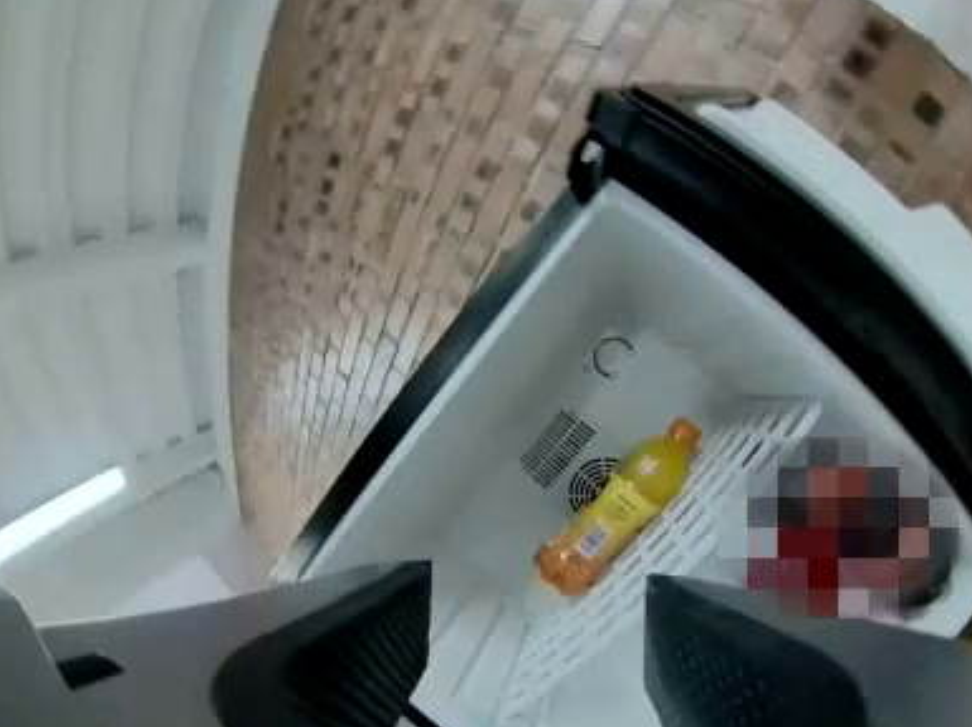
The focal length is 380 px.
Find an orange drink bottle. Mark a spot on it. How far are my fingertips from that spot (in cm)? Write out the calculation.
Where the fingertips would meet: at (512, 560), depth: about 10.7 cm
Orange drink bottle: at (619, 503), depth: about 34.9 cm
Ahead = object depth - fingertip depth = 34.9 - 10.7 = 24.2 cm
Right of the fingertips: about 8.7 cm
Down from the fingertips: about 6.3 cm
Distance = sqrt(ahead^2 + right^2 + down^2) = sqrt(24.2^2 + 8.7^2 + 6.3^2) = 26.5 cm
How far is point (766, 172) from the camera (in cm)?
16.7
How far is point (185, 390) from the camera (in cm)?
184.0
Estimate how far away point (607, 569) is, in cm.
35.3
